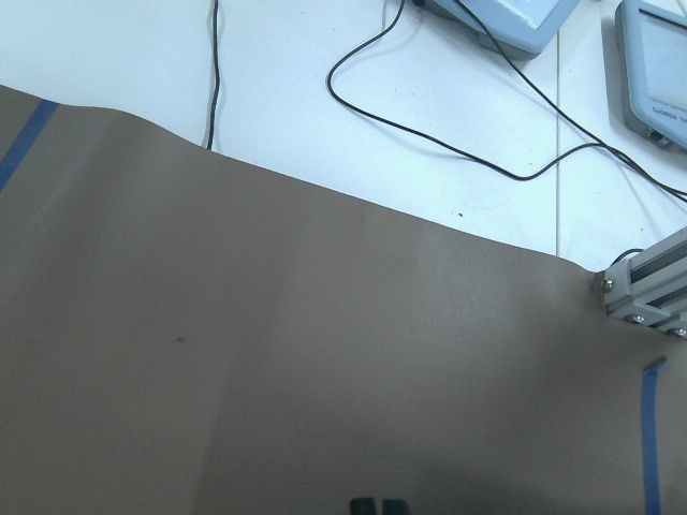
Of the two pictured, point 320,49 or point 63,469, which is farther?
point 320,49

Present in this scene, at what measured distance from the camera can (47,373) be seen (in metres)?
0.236

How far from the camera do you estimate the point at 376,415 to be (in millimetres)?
265

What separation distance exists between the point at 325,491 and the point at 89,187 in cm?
20.7

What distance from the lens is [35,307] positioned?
0.810 ft

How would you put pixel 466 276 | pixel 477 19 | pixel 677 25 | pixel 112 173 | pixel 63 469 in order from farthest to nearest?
pixel 677 25, pixel 477 19, pixel 466 276, pixel 112 173, pixel 63 469

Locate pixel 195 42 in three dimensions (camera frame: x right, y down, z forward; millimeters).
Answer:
(-144, -211, 483)

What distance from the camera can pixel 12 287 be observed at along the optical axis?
9.78 inches

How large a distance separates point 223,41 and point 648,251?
416mm

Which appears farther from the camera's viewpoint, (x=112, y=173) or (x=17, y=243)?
(x=112, y=173)

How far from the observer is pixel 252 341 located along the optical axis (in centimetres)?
26.6

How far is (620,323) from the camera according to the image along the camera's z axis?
1.064 feet

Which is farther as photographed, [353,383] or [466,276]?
[466,276]

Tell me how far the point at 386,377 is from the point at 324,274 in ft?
0.225

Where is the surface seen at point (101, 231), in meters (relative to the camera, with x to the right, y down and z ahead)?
(-0.132, -0.016, 0.271)

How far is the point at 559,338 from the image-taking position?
31.2 cm

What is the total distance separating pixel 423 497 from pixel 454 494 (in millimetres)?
17

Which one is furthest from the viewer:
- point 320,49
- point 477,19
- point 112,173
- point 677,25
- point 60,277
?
point 677,25

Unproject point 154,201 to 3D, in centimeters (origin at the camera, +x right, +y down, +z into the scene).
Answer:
(-10.9, -3.4, 28.6)

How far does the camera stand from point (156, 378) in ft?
0.811

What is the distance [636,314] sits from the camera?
0.314 m

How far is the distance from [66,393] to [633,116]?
611 millimetres

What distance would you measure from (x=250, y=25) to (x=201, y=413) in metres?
0.413
